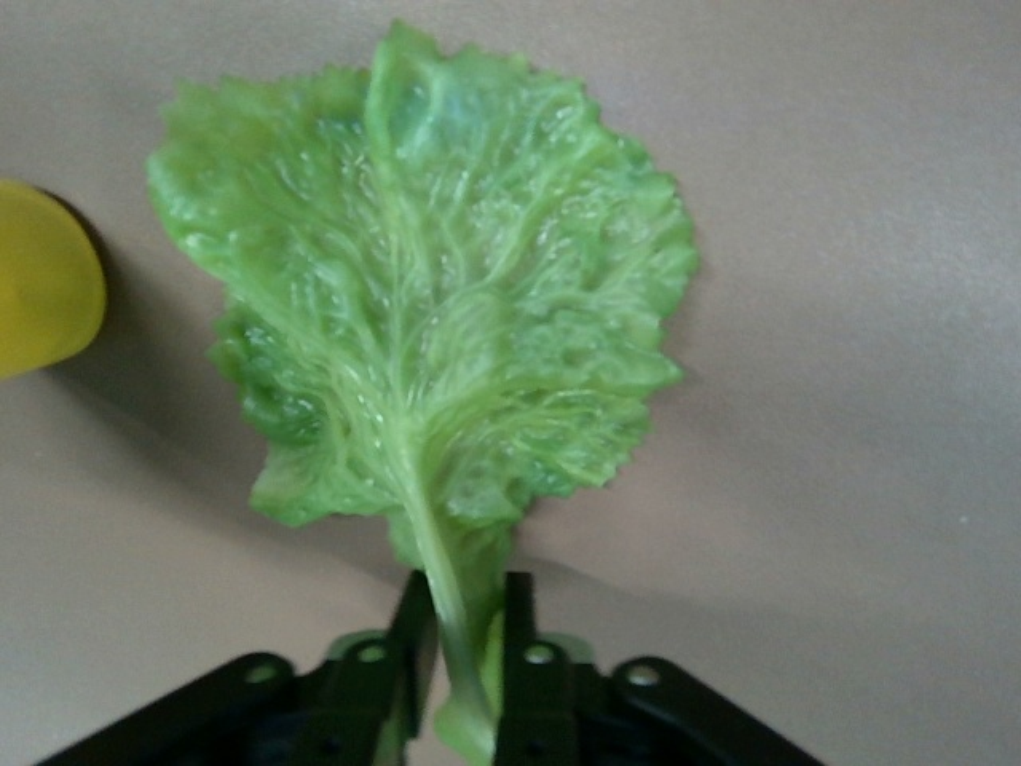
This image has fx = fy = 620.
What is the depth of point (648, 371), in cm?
13.2
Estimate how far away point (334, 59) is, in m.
0.14
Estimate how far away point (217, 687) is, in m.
0.11
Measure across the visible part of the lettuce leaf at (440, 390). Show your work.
Physical span ≈ 10.0 cm
Edges: (268, 447), (668, 317)
Span in pixels = sqrt((668 - 268)^2 + (447 - 317)^2) = 421 px
